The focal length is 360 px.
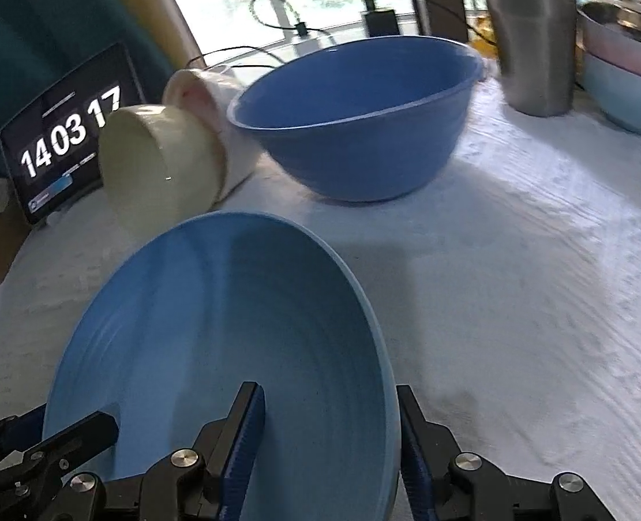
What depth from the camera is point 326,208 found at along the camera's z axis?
0.243 m

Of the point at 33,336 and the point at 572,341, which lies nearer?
the point at 572,341

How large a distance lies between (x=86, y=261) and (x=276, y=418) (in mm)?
287

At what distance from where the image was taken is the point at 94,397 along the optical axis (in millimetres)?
155

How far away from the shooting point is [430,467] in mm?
70

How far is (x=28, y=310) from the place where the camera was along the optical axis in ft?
0.931

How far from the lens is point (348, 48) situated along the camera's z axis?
0.826 feet

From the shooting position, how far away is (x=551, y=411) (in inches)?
4.67

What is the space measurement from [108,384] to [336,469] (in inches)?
5.36

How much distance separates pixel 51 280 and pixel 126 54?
0.986ft

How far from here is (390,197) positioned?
8.39 inches

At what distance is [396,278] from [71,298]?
28.4cm

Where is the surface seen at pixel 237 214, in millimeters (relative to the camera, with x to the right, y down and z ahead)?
(-38, -21, 158)

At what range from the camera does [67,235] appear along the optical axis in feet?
1.166

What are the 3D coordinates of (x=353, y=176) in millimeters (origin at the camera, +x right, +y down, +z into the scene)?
(18, -46, 190)

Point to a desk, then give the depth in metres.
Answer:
(589, 280), 0.150 metres

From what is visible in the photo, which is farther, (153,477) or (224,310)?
(224,310)

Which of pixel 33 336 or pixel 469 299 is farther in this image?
pixel 33 336

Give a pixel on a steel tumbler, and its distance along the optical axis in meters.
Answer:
(531, 32), 0.203 meters
